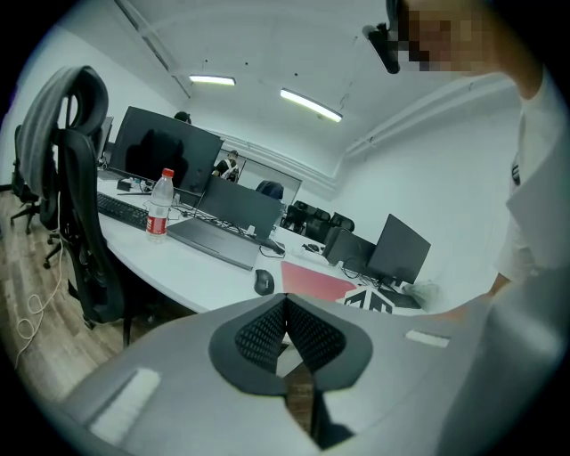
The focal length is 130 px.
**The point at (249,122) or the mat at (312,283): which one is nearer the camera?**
The mat at (312,283).

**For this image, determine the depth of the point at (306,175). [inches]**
138.5 in.

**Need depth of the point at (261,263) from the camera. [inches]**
20.9 in.

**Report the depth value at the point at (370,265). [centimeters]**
72.6 cm.

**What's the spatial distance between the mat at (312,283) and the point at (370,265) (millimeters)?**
460 mm.

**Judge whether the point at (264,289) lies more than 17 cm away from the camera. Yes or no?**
Yes.

